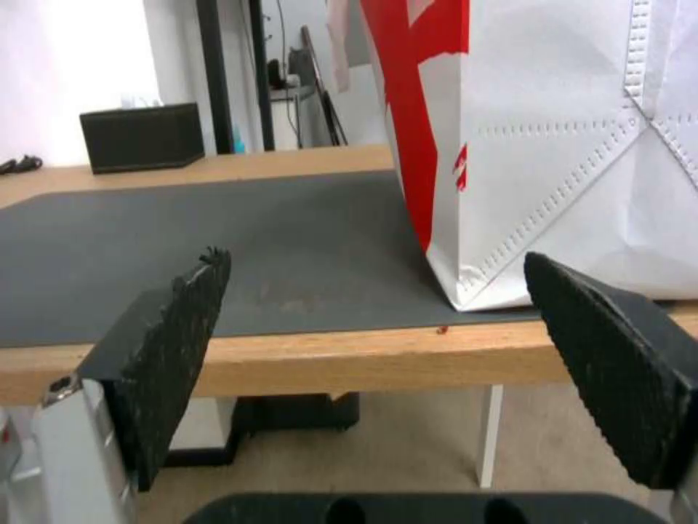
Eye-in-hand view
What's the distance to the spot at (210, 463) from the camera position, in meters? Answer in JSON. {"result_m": 1.151}
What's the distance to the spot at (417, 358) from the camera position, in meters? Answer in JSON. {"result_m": 0.242}
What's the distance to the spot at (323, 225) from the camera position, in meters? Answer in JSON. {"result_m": 0.429}
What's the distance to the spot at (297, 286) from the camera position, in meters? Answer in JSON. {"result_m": 0.319}
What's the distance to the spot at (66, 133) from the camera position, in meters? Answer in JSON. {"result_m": 0.860}
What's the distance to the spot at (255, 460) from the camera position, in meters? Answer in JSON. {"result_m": 1.163}
